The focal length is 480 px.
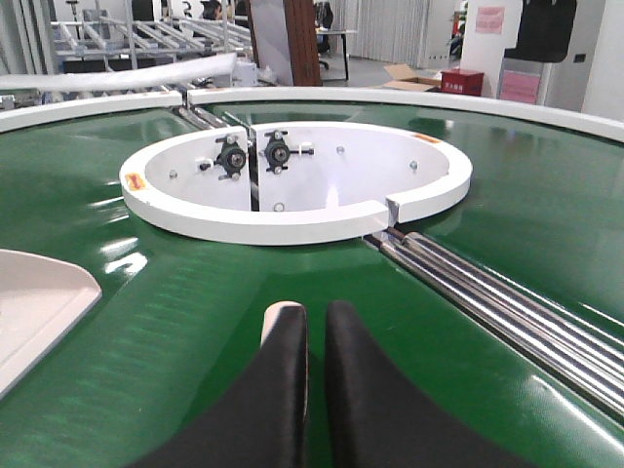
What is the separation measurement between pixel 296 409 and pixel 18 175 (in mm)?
1019

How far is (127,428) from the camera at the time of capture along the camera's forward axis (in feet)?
1.263

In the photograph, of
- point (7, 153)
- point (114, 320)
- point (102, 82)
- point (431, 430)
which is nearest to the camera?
point (431, 430)

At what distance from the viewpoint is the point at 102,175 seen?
0.921 meters

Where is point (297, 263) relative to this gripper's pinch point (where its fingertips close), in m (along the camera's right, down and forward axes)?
(-0.019, 0.029, 0.501)

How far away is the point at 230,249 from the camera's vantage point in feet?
2.132

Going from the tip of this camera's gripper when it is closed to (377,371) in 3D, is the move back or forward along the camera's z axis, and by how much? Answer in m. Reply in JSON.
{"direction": "back", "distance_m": 0.018}

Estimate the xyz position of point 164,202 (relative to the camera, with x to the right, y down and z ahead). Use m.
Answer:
(-0.217, -0.023, 0.707)

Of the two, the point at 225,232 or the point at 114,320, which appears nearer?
the point at 114,320

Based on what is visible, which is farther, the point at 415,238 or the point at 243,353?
the point at 415,238

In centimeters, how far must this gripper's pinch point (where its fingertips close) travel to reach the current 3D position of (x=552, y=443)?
34.4

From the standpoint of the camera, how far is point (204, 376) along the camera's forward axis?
0.439 metres

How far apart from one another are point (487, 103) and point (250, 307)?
1254 mm

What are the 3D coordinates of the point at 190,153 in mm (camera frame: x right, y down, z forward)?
(-259, -137, 1026)

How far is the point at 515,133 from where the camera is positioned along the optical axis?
1.289 m

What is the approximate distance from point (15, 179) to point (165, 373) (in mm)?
657

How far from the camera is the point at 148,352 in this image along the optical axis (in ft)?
1.527

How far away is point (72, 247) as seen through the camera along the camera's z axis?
65.9 cm

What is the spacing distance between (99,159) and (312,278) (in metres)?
0.648

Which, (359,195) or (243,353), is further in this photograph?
(359,195)

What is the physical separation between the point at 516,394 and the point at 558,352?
84 mm

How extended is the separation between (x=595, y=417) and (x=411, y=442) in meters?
0.405

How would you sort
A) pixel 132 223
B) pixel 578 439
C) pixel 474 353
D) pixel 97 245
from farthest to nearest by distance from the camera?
pixel 132 223 → pixel 97 245 → pixel 474 353 → pixel 578 439

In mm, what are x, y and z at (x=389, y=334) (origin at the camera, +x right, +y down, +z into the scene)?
(79, 120, 496)

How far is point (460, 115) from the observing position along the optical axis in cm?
148.5

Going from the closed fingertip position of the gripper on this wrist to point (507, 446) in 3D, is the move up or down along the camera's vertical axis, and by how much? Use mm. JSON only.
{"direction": "down", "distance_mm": 144}

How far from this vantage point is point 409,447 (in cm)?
7.9
